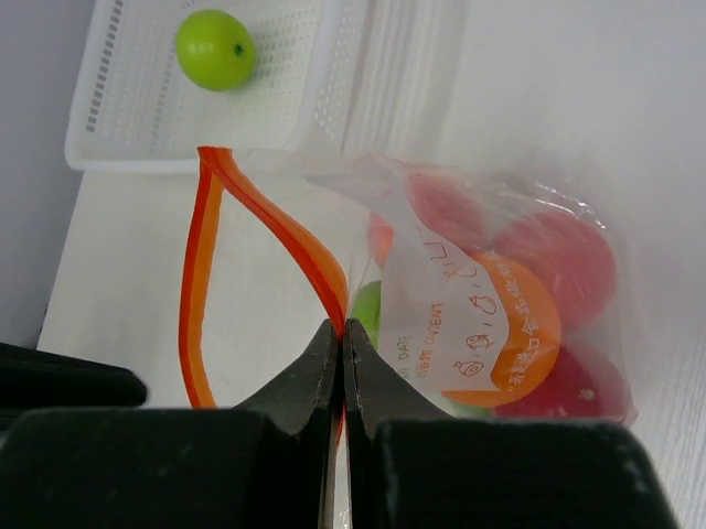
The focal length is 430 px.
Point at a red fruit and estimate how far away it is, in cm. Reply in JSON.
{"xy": [563, 248], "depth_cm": 30.2}
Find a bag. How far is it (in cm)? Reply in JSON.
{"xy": [523, 352], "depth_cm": 25.8}
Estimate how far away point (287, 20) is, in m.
0.481
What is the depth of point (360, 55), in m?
0.429
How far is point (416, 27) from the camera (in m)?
0.402
